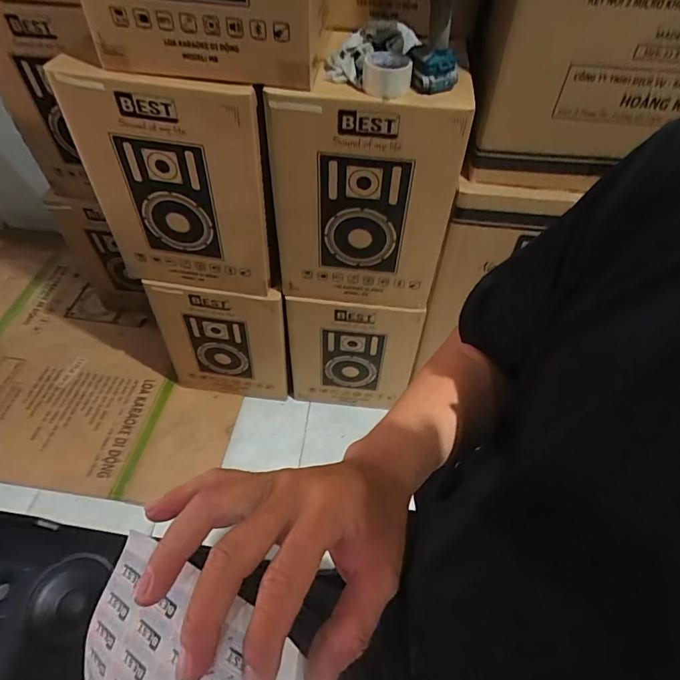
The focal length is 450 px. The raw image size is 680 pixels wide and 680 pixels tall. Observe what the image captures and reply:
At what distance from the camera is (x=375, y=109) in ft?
2.71

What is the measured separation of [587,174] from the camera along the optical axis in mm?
984

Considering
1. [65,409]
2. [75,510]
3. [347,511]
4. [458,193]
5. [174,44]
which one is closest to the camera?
[347,511]

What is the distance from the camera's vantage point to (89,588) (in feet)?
2.76

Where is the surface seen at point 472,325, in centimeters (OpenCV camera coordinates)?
(12.2, -1.3, 41.7)

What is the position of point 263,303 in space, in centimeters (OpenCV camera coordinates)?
(-21.5, -10.2, 127.0)

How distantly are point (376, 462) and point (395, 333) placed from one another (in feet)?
3.43

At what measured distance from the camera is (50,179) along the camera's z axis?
56.08 inches

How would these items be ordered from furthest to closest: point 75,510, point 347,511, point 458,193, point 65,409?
point 65,409, point 75,510, point 458,193, point 347,511

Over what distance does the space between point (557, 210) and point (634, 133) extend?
197 mm

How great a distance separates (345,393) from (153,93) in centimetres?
105.8

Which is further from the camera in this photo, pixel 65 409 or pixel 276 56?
pixel 65 409

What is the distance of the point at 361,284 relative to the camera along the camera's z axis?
1172 millimetres

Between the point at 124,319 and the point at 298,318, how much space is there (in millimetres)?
900

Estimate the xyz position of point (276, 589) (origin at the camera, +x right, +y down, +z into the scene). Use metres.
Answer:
(-0.028, 0.110, 0.200)

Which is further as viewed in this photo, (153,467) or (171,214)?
(153,467)

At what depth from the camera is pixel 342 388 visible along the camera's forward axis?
156.4 cm

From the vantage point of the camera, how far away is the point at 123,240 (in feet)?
3.69

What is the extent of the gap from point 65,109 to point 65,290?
47.26 inches

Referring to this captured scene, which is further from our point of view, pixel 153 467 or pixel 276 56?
pixel 153 467

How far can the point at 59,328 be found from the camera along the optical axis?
1811 mm

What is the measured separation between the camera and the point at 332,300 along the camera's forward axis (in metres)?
1.23

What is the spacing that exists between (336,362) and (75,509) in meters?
0.93
